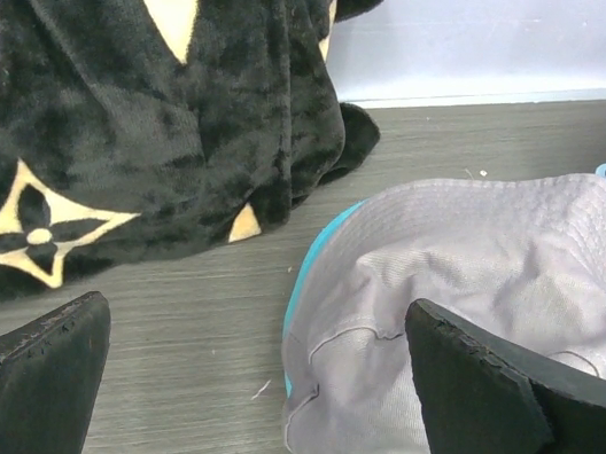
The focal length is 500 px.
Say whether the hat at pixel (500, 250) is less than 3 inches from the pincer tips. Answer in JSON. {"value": false}
